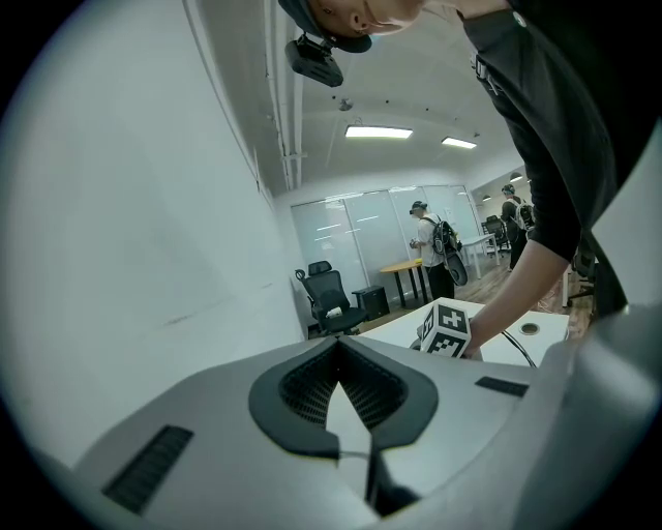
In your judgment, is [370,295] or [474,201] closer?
[370,295]

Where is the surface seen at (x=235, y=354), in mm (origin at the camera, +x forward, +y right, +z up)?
(397, -305, -281)

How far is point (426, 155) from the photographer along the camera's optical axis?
130.04 inches

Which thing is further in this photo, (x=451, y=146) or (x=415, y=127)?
(x=451, y=146)

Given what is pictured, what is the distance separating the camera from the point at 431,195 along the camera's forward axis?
11.099 feet

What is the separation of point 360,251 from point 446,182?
331.8 centimetres

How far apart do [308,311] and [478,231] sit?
206.79 inches

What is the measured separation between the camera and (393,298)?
3.109 metres

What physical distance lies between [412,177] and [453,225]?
5.460 feet

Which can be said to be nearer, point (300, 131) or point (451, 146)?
point (300, 131)

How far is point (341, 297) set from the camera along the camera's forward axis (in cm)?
212.8

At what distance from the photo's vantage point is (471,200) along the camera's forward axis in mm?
3613

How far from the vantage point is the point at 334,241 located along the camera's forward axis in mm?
2945

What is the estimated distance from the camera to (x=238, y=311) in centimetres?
52.2

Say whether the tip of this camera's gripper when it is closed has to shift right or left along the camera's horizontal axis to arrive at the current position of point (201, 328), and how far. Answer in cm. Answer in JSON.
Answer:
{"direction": "left", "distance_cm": 33.2}

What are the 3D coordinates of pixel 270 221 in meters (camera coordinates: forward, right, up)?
(1.879, -0.810, 0.549)

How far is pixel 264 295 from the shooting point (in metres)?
0.896

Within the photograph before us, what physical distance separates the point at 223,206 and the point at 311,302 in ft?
6.423

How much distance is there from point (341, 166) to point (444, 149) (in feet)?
9.592

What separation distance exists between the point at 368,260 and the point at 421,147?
3201mm

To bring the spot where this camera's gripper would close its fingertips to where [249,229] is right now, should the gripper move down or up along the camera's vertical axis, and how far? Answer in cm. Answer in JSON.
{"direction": "up", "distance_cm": 28.2}

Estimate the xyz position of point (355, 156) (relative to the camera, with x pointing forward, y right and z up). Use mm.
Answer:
(3020, 467, 2349)

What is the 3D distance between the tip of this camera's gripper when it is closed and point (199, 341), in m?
0.381

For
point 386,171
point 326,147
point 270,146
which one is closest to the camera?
point 270,146

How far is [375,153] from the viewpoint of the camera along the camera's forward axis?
122.32 inches

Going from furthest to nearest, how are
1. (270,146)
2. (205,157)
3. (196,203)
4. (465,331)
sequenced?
(270,146)
(205,157)
(196,203)
(465,331)

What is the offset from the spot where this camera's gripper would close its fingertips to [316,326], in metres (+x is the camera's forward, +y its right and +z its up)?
(2.614, -0.335, -1.092)
